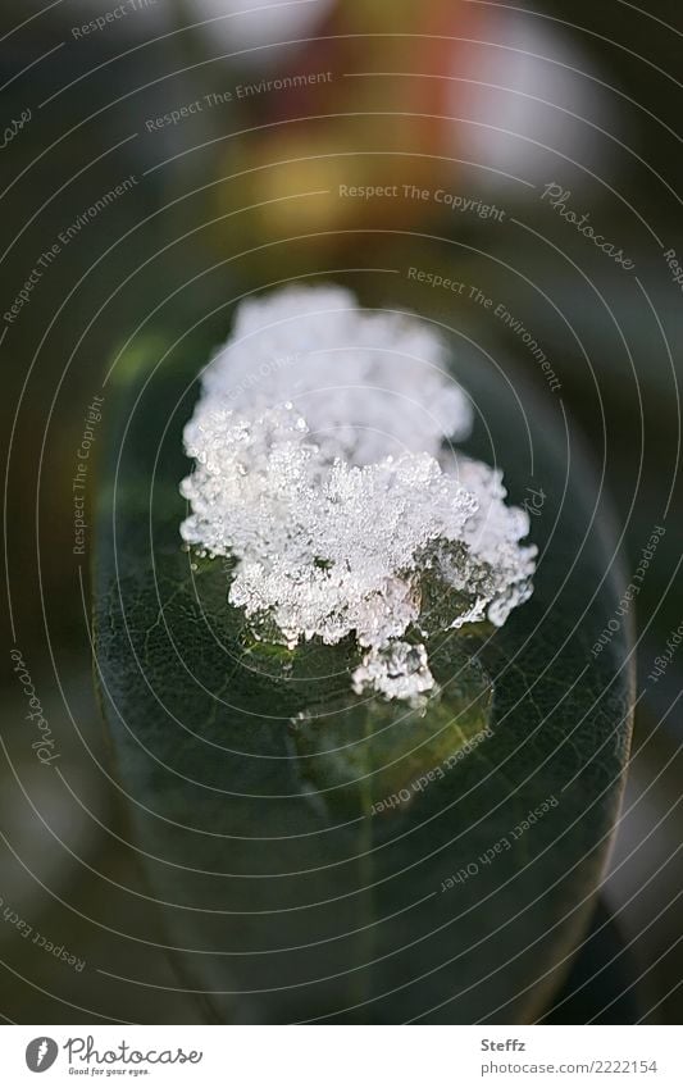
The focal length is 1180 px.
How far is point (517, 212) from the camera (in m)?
0.06
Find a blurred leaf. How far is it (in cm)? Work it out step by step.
Position in the image: (331, 755)
Edges: (126, 365), (520, 1016)
Apparent size = √((520 - 126)² + (1016 - 365)²) = 761 px
Physical size ≈ 4.0 cm
Distance = focal length · physical size / apparent size = 1180 · 4.0 / 761 = 6.2 cm
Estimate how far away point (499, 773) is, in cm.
6.2
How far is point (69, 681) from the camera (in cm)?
6.2
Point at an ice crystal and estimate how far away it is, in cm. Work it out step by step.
Position in the image: (346, 483)
Edges: (250, 303), (431, 687)
Apparent size = √((431 - 250)² + (687 - 303)²) = 425 px
Physical size ≈ 2.2 cm
Distance = focal length · physical size / apparent size = 1180 · 2.2 / 425 = 6.1 cm
